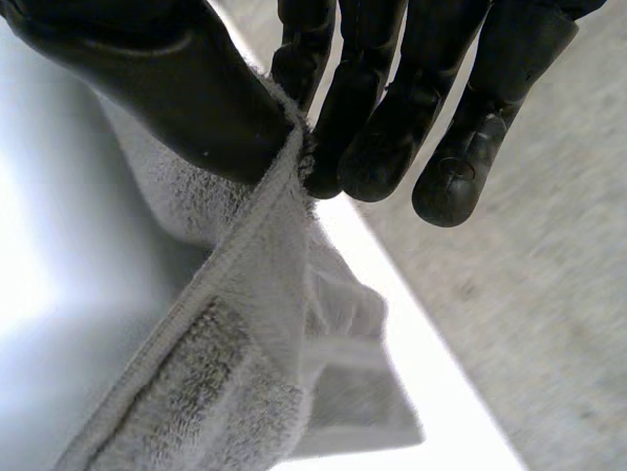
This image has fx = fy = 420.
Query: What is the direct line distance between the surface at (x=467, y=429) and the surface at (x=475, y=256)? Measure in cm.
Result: 22.6
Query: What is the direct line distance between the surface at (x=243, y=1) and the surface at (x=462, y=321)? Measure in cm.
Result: 73.5
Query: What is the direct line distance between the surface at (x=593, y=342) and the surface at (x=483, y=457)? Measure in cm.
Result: 19.6
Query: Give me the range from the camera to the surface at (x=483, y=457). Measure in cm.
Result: 47.8
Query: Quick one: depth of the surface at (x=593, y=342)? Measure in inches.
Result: 19.9
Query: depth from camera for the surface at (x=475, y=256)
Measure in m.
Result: 0.581
